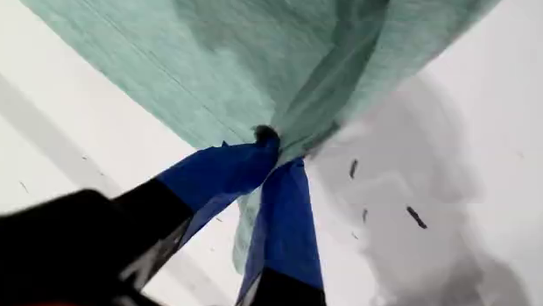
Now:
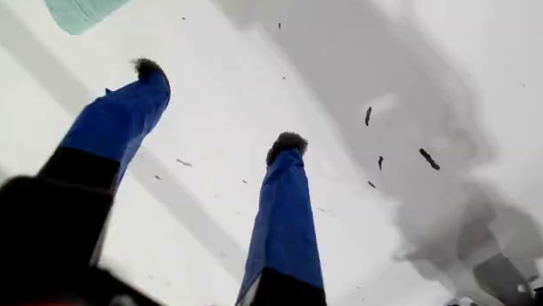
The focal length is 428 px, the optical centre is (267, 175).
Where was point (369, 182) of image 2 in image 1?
[352, 234]
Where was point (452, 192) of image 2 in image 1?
[439, 251]
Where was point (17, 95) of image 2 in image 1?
out of view
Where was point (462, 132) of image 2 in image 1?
[455, 196]
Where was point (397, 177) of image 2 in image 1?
[382, 231]
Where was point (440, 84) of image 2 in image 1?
[435, 146]
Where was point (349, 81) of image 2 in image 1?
[337, 134]
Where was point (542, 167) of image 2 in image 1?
[536, 237]
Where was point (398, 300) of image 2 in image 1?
out of view
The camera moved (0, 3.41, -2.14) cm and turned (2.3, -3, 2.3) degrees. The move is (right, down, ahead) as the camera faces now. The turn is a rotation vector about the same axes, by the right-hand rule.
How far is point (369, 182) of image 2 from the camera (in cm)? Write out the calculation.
Same point in image 1: (352, 234)
Lens distortion: small
Without the rotation = (352, 234) rotated by (-2.3, 3, -2.3) degrees = (379, 248)
Parallax in y = 248 - 182 = 66 px
Pixels from centre = 248 - 175 = 73 px
Depth = (focal length · move down - pixels from centre · move ahead) / parallax = (428 · 3.41 - 73 · (-2.14)) / 66 = (1459.48 - (-156.22)) / 66 = 1615.7 / 66 = 24.5 cm
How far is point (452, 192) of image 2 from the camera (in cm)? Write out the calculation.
Same point in image 1: (439, 251)
Lens distortion: small
Without the rotation = (439, 251) rotated by (-2.3, 3, -2.3) degrees = (470, 263)
Parallax in y = 263 - 192 = 71 px
Pixels from centre = 263 - 175 = 88 px
Depth = (focal length · move down - pixels from centre · move ahead) / parallax = (428 · 3.41 - 88 · (-2.14)) / 71 = (1459.48 - (-188.32)) / 71 = 1647.8 / 71 = 23.2 cm
